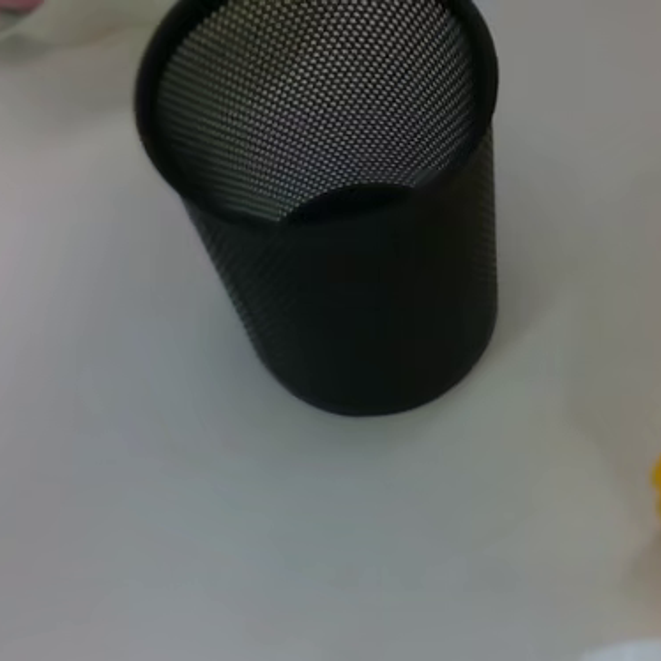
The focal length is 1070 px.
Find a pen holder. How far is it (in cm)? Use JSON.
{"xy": [333, 228], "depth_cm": 22.8}
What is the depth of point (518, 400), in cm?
32.2
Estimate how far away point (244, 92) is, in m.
0.284
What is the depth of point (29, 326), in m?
0.337
